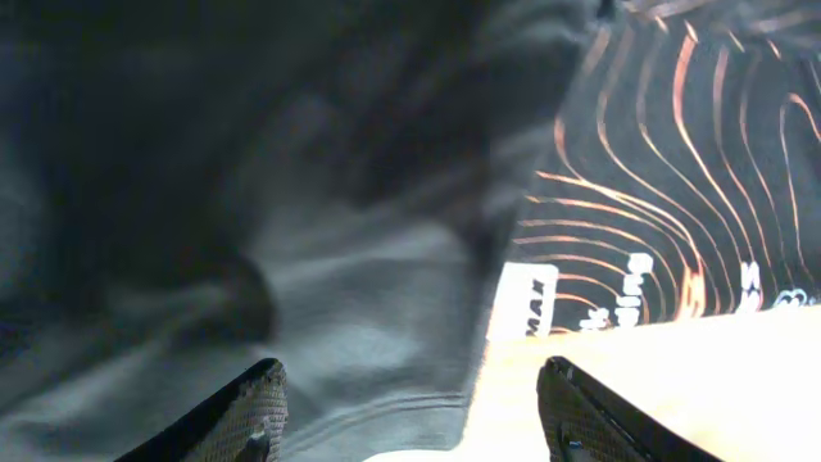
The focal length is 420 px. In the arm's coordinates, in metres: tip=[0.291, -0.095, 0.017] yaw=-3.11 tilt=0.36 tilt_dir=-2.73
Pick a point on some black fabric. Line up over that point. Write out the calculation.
Black fabric: pixel (322, 258)
Where the gripper would land: (376, 315)
Error right in the image ≈ -0.014 m
Error up in the image ≈ 0.019 m
Image right, in the arm's axes = (cos(yaw), sin(yaw)) = (cos(-3.11), sin(-3.11)) = (-1.000, -0.032)
Image up, in the arm's axes = (-sin(yaw), cos(yaw)) = (0.032, -1.000)
Move = error right × image right + error up × image up = -0.014 × (-1.000, -0.032) + 0.019 × (0.032, -1.000) = (0.015, -0.019) m
Goal = tip + move = (0.291, -0.095) + (0.015, -0.019) = (0.306, -0.114) m
Length of the move = √(0.015² + (-0.019)²) = 0.024 m
Lined up before moving (within 0.02 m)? 0.024 ≥ 0.02, so no
